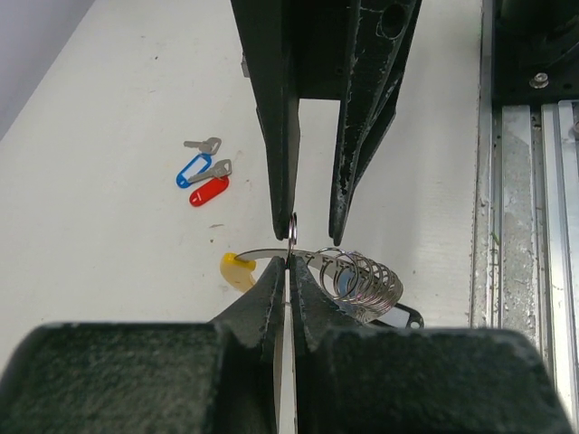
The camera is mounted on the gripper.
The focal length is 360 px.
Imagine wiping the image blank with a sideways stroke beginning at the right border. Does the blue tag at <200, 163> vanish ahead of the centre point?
no
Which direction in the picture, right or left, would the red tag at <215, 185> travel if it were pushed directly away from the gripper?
left
